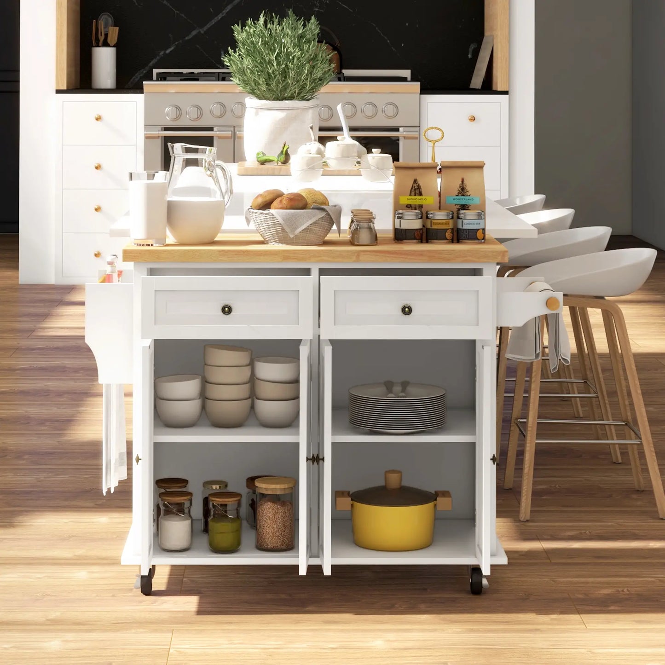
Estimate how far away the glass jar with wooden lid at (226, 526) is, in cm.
420.6
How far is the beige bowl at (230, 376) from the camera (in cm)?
423.2
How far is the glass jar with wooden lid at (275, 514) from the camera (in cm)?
421.6
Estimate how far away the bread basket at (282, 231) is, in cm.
401.6
